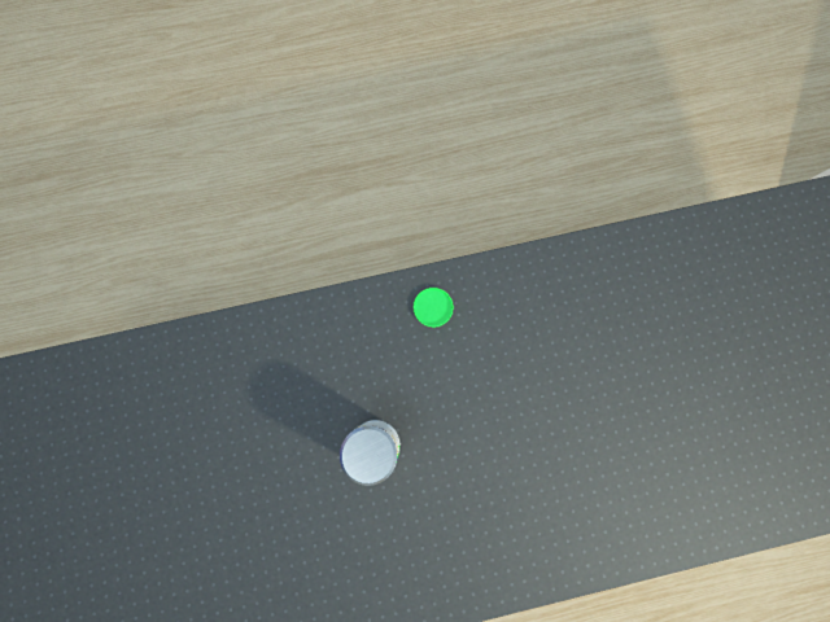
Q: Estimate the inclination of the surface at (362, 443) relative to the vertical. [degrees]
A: 90
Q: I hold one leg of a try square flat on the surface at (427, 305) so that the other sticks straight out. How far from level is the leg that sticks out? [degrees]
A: 90
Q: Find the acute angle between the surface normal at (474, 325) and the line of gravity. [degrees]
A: 0
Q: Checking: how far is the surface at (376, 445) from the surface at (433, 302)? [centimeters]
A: 25
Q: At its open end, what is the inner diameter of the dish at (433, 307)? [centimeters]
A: 6
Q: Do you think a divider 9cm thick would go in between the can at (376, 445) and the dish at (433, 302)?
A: yep
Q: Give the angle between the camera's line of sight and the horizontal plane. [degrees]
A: 80
